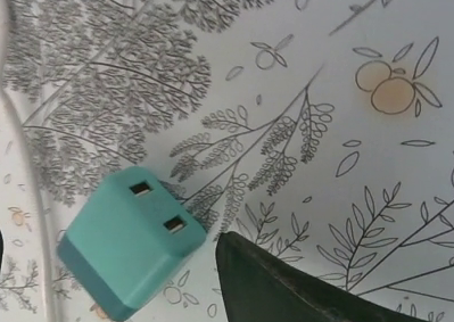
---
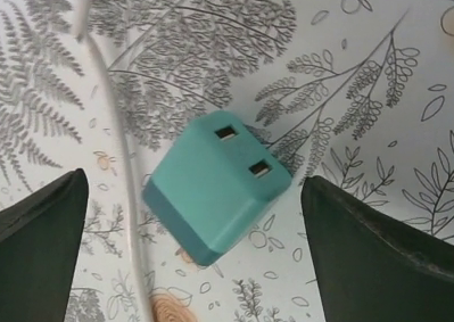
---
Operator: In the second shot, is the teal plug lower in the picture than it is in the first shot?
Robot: no
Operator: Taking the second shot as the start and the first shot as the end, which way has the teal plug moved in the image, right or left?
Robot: left
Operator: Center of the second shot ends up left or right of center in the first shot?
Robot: left
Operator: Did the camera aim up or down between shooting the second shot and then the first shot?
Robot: up
